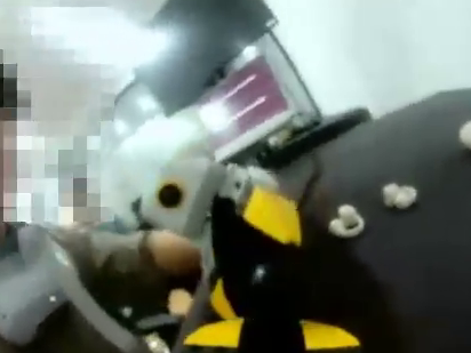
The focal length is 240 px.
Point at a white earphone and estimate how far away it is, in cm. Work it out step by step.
Location: (345, 221)
Endpoints: (330, 221), (364, 221)
Apparent size = 364 - 330 = 34 px
Physical size ≈ 2.9 cm
Depth = focal length · physical size / apparent size = 240 · 2.9 / 34 = 20.5 cm
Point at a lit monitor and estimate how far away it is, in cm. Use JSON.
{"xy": [249, 89], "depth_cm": 72.6}
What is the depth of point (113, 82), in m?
2.23
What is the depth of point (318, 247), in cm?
20.1
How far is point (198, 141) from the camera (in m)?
2.52
